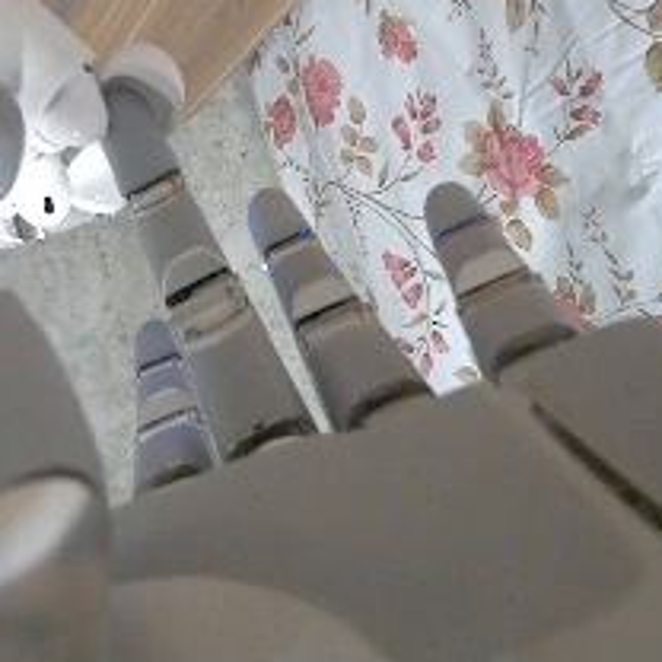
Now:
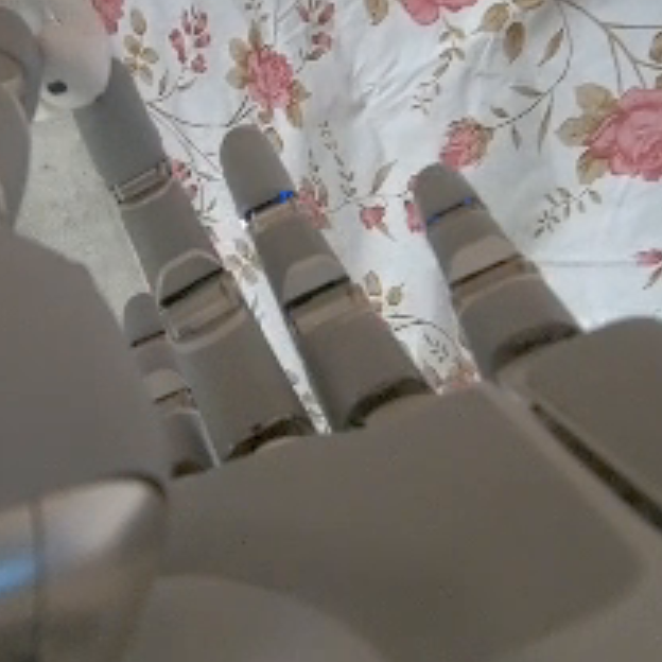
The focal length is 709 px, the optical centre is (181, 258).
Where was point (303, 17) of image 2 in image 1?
[560, 91]
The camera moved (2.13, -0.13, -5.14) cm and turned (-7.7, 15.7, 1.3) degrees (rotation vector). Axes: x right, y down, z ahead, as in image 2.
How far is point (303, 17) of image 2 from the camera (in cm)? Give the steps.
Same point in image 1: (560, 91)
Lens distortion: small, but non-square pixels can throw off triangulation
Estimated depth ~ 61.7 cm
